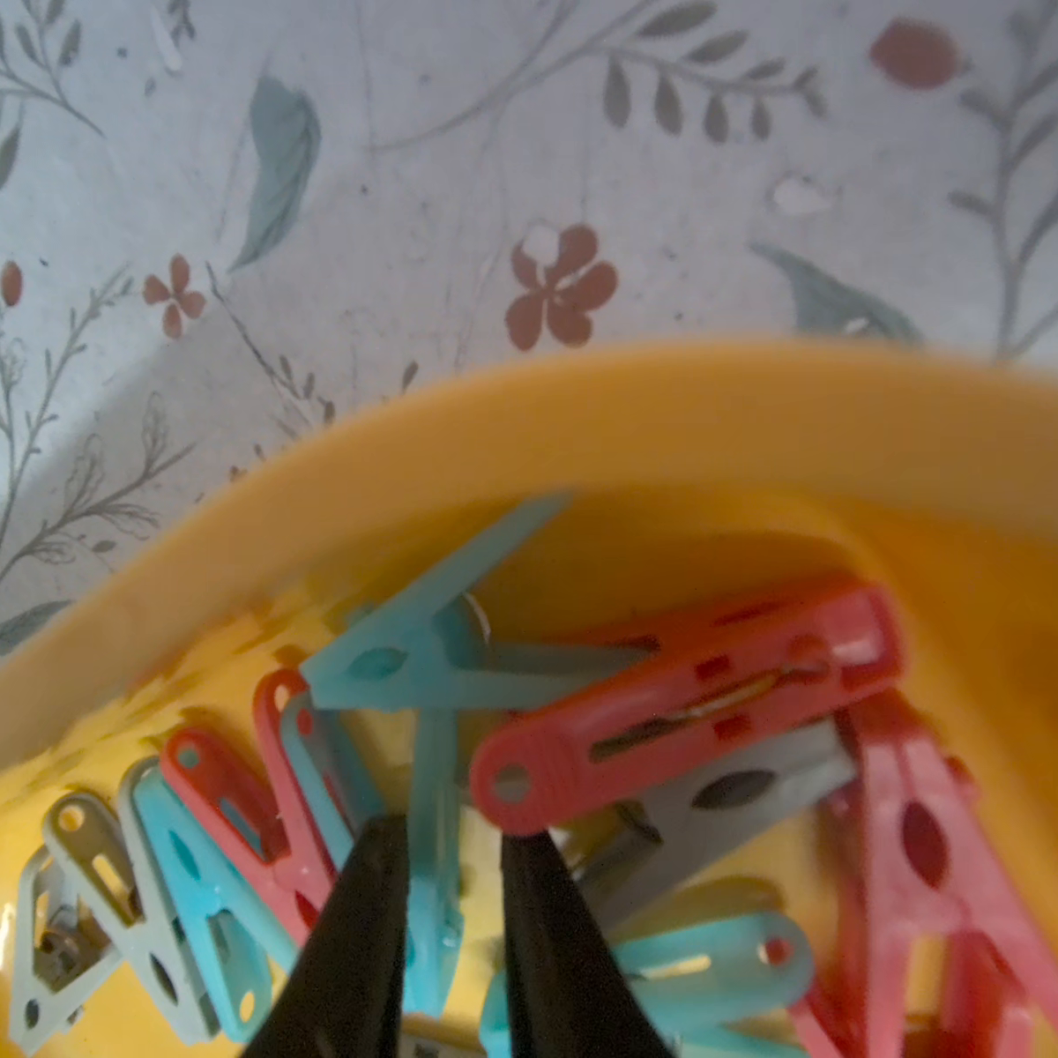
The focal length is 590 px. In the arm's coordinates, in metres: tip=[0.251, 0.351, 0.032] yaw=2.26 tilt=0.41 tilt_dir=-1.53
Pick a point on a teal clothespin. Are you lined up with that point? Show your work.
Teal clothespin: at (429, 679)
Where the gripper would land: (467, 833)
Offset right in the picture ≈ -0.006 m
Offset up in the picture ≈ 0.028 m
Picture right, in the arm's axes = (cos(yaw), sin(yaw)) = (cos(2.26), sin(2.26)) = (-0.636, 0.772)
Picture up, in the arm's axes = (-sin(yaw), cos(yaw)) = (-0.772, -0.636)
Move = offset right × picture right + offset up × picture up = -0.006 × (-0.636, 0.772) + 0.028 × (-0.772, -0.636) = (-0.018, -0.022) m
Goal = tip + move = (0.251, 0.351) + (-0.018, -0.022) = (0.233, 0.329) m
Length of the move = √((-0.018)² + (-0.022)²) = 0.028 m
Lined up (within 0.02 m)? 0.028 ≥ 0.02, so no
